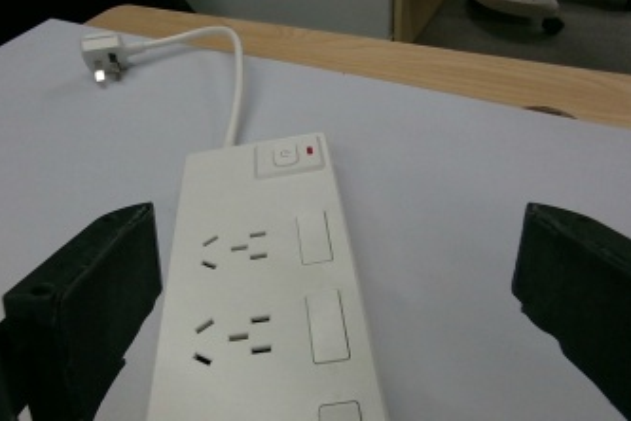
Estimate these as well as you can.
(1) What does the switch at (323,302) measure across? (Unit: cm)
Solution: 1.3 cm
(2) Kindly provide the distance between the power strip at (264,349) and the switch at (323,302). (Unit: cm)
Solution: 2.9 cm
